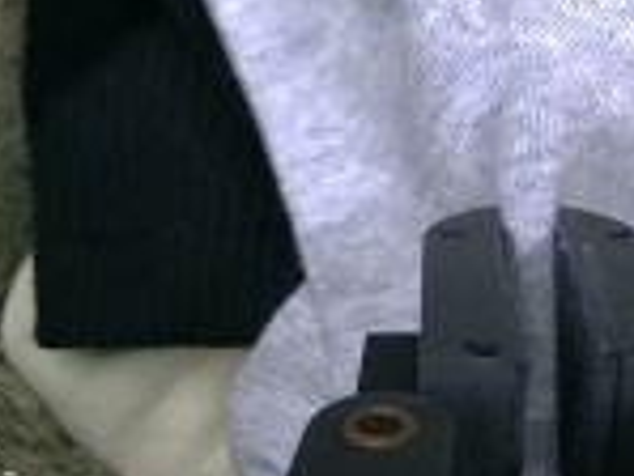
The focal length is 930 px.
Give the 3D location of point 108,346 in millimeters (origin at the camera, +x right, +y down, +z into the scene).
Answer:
(-34, 18, 160)

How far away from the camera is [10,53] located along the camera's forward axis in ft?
0.622

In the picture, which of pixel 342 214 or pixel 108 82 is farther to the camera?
pixel 108 82

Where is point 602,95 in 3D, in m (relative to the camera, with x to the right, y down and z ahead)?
(0.038, -0.019, 0.121)

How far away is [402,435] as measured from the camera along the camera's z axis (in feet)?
0.241

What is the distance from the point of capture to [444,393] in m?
0.080

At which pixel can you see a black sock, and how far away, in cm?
(117, 142), 16.0 cm

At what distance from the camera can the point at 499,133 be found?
11.8cm

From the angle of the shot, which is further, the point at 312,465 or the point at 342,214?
the point at 342,214

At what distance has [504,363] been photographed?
0.259 feet

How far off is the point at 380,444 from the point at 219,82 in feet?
0.300

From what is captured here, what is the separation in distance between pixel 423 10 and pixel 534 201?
0.096ft

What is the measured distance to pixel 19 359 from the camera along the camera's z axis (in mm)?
180

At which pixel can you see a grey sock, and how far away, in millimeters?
(478, 14), 122 millimeters

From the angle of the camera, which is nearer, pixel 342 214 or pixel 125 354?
pixel 342 214

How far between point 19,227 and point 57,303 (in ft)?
0.109

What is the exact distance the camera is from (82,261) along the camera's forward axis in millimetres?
161

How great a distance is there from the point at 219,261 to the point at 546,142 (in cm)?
6.0

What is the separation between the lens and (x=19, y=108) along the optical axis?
189 millimetres
